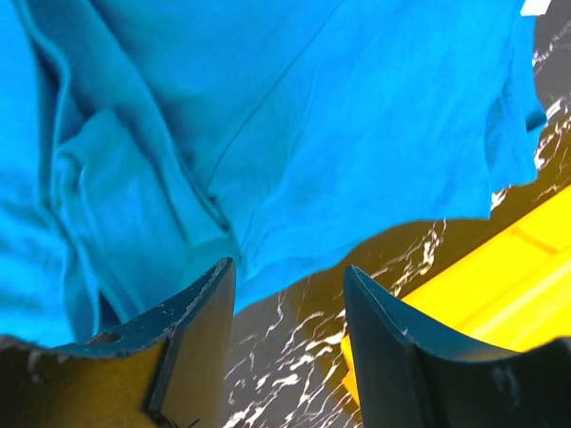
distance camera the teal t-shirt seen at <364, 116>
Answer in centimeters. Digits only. 18.6
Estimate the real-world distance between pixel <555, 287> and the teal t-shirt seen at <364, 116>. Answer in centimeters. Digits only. 20.0
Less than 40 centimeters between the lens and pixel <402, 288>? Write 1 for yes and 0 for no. 1
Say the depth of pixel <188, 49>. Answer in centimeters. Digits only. 13.5
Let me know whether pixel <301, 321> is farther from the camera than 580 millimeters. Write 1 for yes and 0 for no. 0
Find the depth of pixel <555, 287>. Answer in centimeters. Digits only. 26.1
